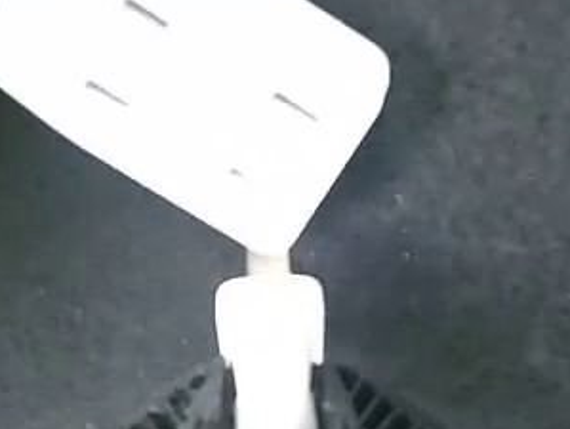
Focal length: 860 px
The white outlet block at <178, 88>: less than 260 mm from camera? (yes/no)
yes
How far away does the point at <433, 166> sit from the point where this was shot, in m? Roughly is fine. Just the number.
0.13
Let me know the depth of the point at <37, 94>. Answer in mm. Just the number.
118
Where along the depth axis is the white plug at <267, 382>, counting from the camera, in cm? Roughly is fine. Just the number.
12
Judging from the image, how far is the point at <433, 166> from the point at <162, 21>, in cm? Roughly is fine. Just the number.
5
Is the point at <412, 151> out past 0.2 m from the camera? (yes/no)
no
